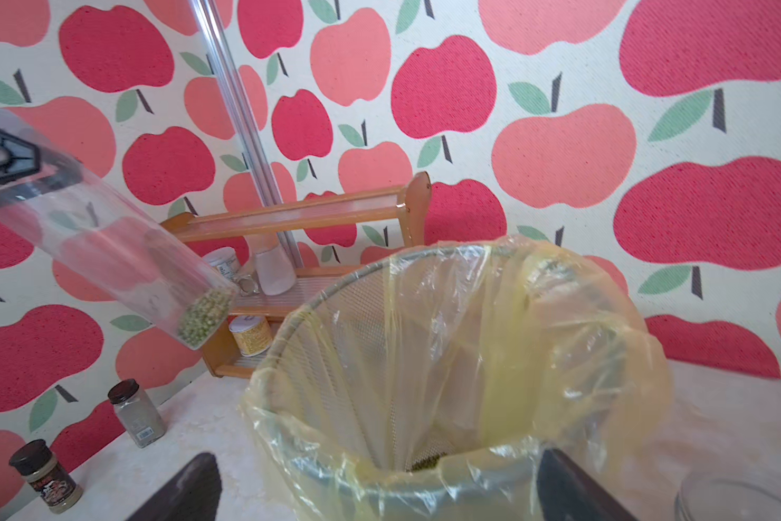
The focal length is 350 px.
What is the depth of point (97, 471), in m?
0.597
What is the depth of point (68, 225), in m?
0.218
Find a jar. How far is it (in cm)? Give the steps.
Location: (31, 461)
Opposite edges: (22, 447), (73, 504)
Apparent span = sqrt((73 - 22)**2 + (504 - 447)**2) = 76 px
Physical span ~ 11.2 cm
Depth = focal length * physical span / apparent span = 350 * 11.2 / 76 = 51.6 cm
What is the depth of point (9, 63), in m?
0.554
